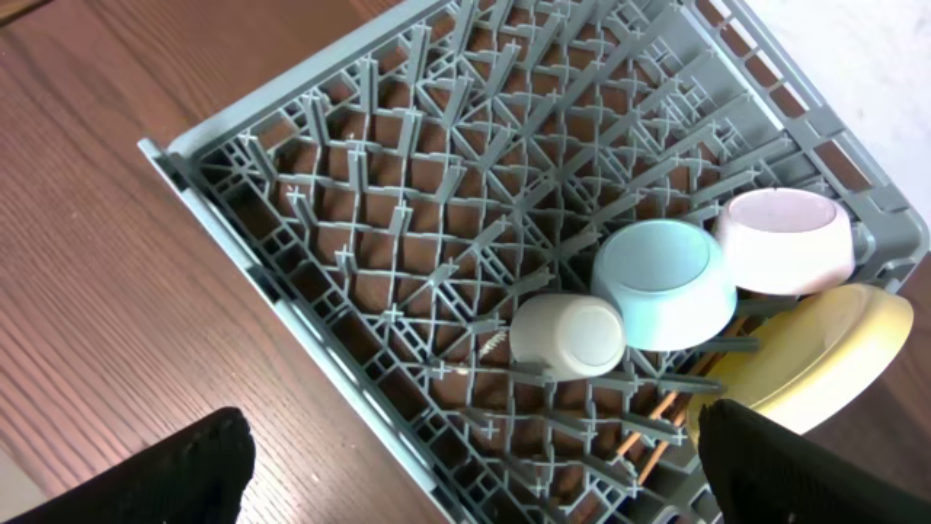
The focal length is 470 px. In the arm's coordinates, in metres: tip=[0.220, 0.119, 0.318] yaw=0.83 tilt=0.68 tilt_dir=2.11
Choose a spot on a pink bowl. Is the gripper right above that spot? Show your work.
Pink bowl: at (783, 235)
Where the gripper would land: (382, 370)
Gap right in the picture ≈ 0.317 m
Gap up in the picture ≈ 0.114 m
Picture right, in the arm's axes = (cos(yaw), sin(yaw)) = (cos(0.83), sin(0.83)) = (0.675, 0.738)
Picture up, in the arm's axes = (-sin(yaw), cos(yaw)) = (-0.738, 0.675)
Move = gap right × picture right + gap up × picture up = 0.317 × (0.675, 0.738) + 0.114 × (-0.738, 0.675) = (0.130, 0.311) m
Target = tip + move = (0.220, 0.119) + (0.130, 0.311) = (0.350, 0.430) m
Distance to move = √(0.130² + 0.311²) = 0.337 m
Lined up (within 0.02 m)? 0.337 ≥ 0.02, so no
